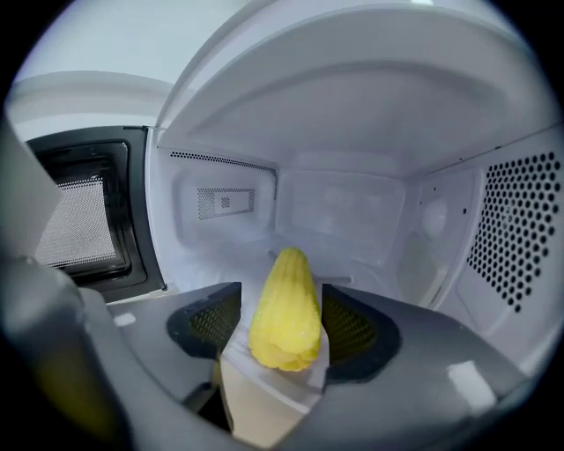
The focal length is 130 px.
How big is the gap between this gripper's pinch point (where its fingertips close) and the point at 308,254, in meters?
0.164

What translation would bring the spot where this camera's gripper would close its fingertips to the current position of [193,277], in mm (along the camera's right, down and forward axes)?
(-122, 27, 58)

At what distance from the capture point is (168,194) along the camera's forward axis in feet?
0.471

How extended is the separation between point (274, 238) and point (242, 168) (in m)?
0.174

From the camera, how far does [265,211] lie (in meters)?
0.342

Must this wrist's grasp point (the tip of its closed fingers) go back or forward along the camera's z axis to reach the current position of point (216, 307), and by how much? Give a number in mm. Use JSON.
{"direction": "back", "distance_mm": 43}

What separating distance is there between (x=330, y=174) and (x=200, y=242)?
10.78 inches

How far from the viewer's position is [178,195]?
158 mm

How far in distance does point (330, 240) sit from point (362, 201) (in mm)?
102

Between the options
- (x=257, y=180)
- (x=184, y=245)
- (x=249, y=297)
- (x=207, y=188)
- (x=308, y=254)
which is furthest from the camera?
(x=257, y=180)

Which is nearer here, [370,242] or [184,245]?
[184,245]

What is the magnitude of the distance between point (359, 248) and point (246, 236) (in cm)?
24.1

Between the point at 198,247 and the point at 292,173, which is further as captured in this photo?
the point at 292,173

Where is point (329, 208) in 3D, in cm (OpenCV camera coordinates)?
(9.9, -3.0, 27.3)

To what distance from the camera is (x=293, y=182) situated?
31.6 centimetres

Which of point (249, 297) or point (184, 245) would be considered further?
point (184, 245)

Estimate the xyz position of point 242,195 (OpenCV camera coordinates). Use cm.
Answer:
(-8.9, -5.9, 29.0)

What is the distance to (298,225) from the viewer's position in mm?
324

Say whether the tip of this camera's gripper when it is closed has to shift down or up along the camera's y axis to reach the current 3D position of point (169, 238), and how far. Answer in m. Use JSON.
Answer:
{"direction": "up", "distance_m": 0.031}

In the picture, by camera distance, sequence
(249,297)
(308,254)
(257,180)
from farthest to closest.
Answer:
(257,180) → (308,254) → (249,297)

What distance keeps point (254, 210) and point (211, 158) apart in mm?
165

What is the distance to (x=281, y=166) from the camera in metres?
0.313

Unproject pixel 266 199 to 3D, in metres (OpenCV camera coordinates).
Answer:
(-0.041, -0.059, 0.336)

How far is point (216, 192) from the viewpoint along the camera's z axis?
0.759 feet

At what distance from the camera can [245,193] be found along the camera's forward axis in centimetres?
29.3

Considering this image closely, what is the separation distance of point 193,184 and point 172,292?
0.183 meters

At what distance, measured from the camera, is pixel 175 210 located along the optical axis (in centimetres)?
15.8
